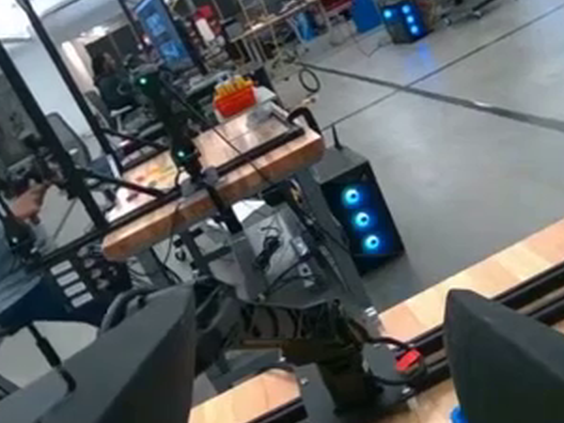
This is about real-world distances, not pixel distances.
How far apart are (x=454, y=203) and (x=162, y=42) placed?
177.6 cm

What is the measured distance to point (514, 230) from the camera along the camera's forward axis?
2511 millimetres

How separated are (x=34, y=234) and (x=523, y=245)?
1.611 meters

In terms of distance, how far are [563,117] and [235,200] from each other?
2119 mm

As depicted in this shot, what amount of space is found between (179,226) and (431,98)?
292.5cm

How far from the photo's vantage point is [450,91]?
4.332m

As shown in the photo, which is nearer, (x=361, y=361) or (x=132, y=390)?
(x=132, y=390)

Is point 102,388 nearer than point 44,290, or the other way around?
point 102,388

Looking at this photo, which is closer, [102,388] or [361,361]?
[102,388]

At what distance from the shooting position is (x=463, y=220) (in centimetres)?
274.5

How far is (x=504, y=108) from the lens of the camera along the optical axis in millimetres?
3638

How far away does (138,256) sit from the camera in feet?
6.397

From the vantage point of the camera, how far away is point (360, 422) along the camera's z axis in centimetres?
68.8

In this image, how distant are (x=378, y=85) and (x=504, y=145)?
81.25 inches

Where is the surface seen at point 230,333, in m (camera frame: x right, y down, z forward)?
(-0.035, 0.083, 0.416)

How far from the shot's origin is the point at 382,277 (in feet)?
8.537

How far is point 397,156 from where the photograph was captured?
3.717 metres

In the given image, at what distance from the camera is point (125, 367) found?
7.4 cm

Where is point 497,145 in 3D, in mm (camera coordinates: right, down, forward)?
(1141, -350, 3267)

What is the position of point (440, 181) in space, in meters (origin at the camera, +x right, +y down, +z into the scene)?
(0.820, -0.157, 3.184)

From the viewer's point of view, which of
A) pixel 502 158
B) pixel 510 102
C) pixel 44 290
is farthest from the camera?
pixel 510 102

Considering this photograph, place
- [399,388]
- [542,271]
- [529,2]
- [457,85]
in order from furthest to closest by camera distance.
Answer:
[529,2] → [457,85] → [542,271] → [399,388]

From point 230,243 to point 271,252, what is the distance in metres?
0.204
